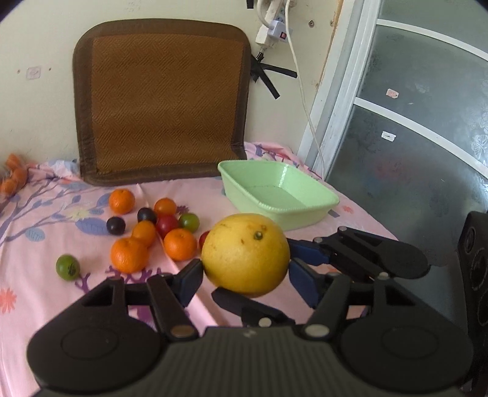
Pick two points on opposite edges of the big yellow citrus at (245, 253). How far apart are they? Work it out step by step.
Physical size ~ 5.3 cm
Edge pixels: (234, 292), (258, 214)
Size in pixels = sqrt((258 - 234)**2 + (292 - 214)**2) = 82 px
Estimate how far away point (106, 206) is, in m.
0.294
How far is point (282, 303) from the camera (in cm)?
23.0
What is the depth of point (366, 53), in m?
0.465
